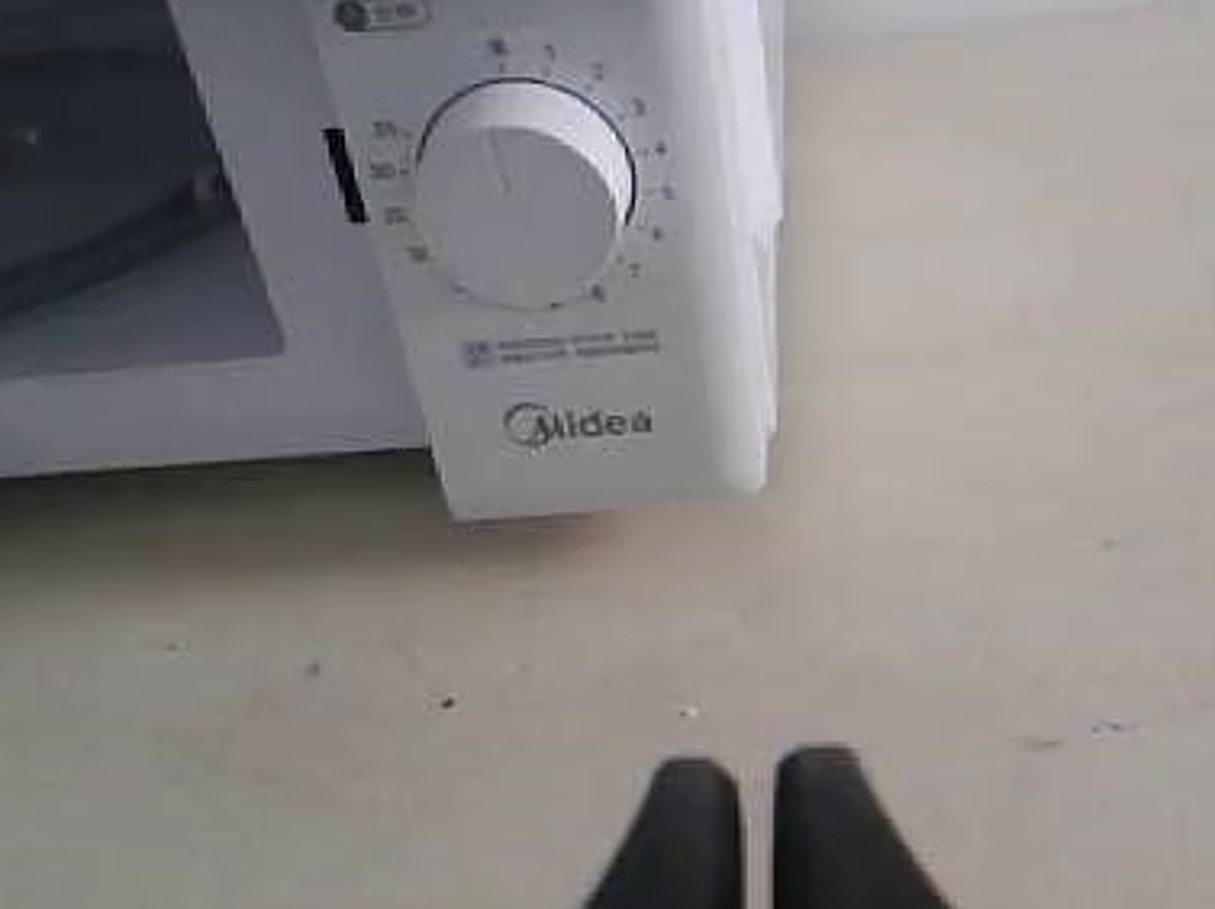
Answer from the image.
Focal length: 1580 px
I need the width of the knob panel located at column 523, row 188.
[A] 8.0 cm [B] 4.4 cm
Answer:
B
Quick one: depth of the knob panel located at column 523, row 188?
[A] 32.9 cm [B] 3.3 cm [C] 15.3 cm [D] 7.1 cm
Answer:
A
